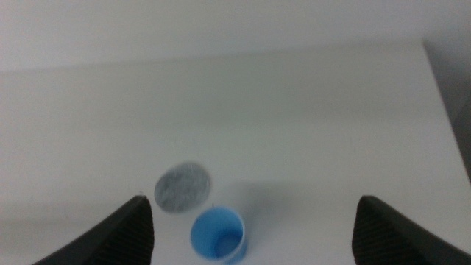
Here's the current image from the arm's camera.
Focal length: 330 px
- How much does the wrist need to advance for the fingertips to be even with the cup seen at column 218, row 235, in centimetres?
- 28.7 centimetres
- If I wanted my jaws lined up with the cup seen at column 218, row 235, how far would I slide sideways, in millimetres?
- left: 30 millimetres
